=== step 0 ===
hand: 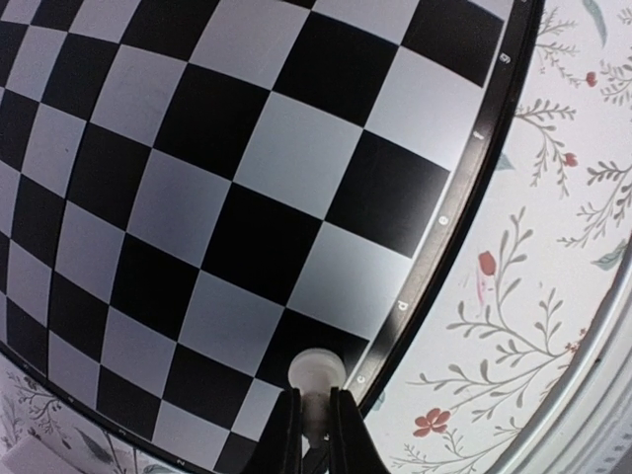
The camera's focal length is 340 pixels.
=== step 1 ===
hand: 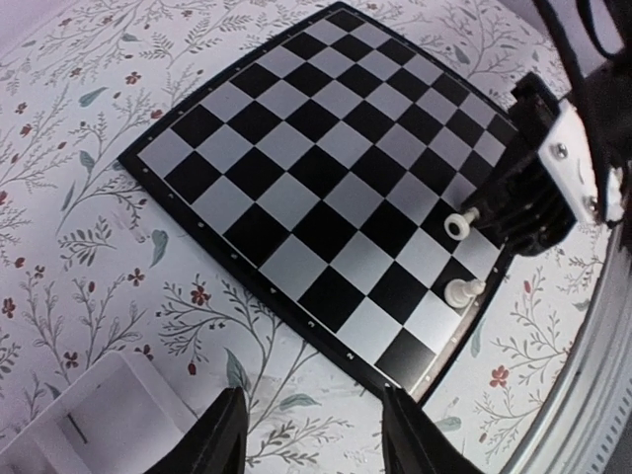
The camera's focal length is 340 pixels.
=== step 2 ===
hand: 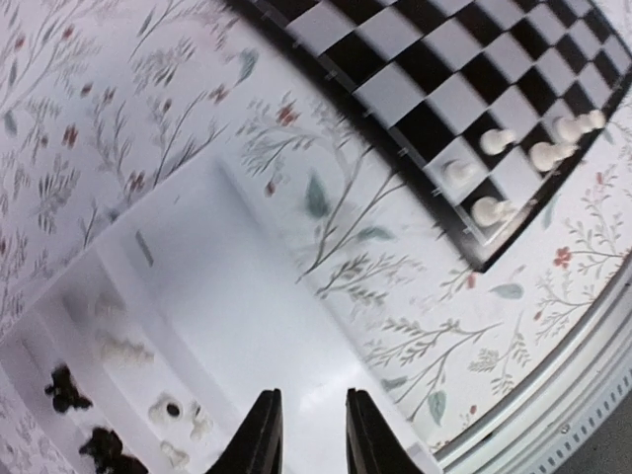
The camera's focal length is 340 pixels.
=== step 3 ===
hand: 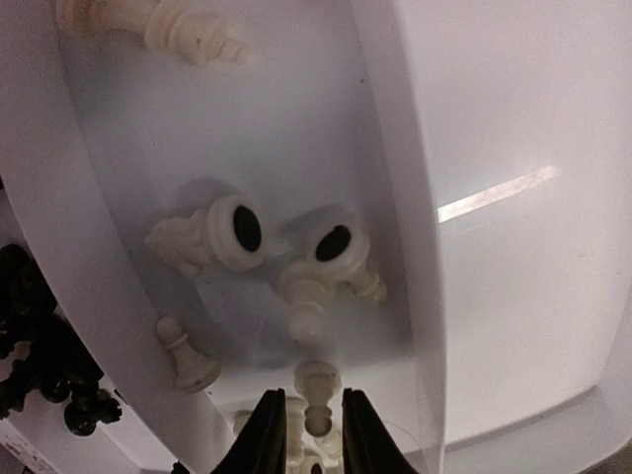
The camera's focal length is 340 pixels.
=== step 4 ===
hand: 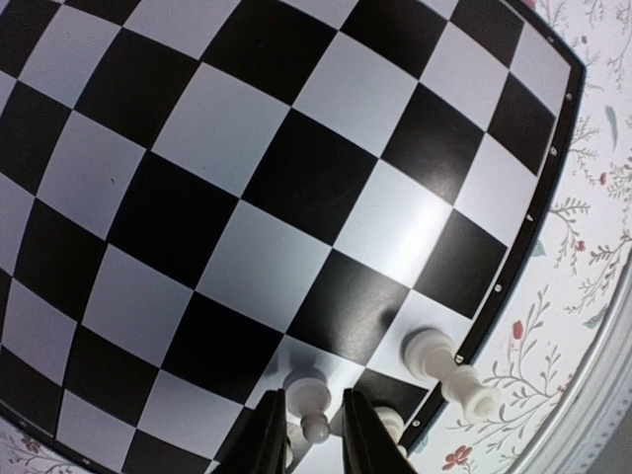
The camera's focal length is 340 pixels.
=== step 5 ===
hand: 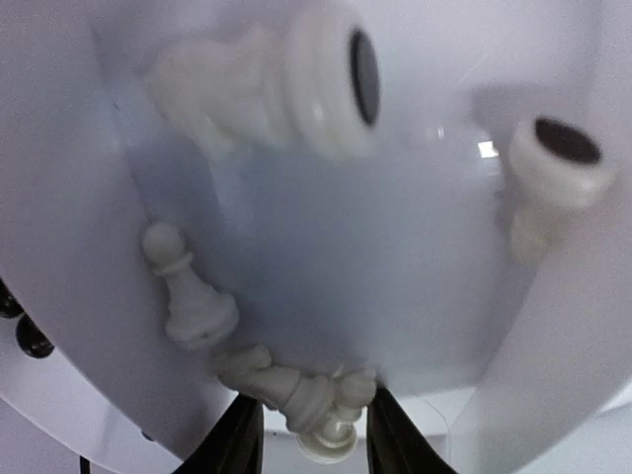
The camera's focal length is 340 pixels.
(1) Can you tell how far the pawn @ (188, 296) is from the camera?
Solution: 63 mm
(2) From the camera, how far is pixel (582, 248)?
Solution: 42 mm
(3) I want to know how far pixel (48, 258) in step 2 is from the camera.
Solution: 215 mm
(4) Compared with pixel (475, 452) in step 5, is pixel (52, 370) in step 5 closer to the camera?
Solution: no
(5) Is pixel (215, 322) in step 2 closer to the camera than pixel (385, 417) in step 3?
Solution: no
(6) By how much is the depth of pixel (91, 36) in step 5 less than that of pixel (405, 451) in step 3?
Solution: 92 mm
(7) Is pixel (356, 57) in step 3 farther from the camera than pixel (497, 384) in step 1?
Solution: no
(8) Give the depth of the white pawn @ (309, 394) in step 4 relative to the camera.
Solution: 101 mm
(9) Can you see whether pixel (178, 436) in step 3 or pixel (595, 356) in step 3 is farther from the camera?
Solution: pixel (595, 356) in step 3
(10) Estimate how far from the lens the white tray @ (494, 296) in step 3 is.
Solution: 97 mm
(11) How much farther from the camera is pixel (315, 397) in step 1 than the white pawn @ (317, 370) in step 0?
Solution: 101 mm
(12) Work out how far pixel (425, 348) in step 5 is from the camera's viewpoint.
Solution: 74 mm
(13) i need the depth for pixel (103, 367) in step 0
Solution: 119 mm
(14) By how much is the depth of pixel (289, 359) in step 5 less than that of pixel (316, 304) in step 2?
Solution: 130 mm
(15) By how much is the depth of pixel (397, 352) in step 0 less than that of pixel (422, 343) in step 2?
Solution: 102 mm
